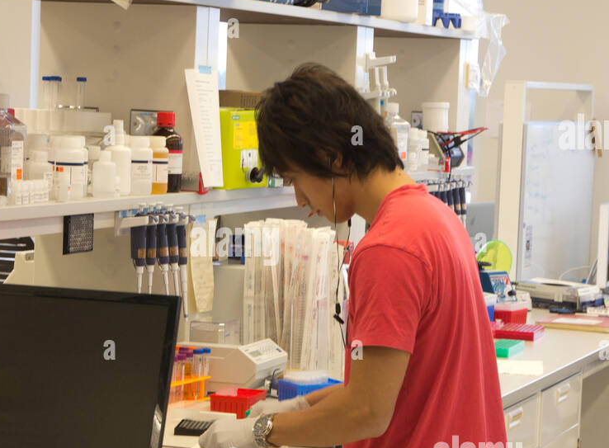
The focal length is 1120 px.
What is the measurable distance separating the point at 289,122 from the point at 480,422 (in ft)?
2.02

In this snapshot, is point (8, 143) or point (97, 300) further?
point (8, 143)

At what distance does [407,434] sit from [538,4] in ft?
16.6

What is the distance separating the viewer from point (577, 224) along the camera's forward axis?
6.12 meters

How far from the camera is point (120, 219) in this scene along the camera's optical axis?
99.4 inches

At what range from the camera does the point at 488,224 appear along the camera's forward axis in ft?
16.0

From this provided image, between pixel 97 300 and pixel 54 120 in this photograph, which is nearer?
pixel 97 300

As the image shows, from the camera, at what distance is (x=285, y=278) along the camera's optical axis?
2.93 meters

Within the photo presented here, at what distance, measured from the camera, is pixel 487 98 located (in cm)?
647

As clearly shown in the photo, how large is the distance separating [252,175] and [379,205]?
111 cm

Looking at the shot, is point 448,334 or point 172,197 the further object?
point 172,197

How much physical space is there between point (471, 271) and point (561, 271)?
161 inches

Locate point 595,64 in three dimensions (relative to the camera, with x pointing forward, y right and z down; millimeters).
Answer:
(6454, 1626, -889)

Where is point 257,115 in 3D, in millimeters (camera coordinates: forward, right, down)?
(2049, -85, -196)

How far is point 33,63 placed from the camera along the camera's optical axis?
6892 millimetres

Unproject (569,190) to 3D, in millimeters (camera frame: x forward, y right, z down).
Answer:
(5923, 1372, -168)

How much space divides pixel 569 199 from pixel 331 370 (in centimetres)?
330

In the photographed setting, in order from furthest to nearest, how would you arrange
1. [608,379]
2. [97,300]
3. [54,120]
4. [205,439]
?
[608,379]
[54,120]
[205,439]
[97,300]

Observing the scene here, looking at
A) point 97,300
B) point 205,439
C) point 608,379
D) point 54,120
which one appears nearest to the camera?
point 97,300

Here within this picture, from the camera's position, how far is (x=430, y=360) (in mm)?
1889

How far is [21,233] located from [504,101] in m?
3.39

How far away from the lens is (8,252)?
198 inches

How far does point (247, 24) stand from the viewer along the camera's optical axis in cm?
373
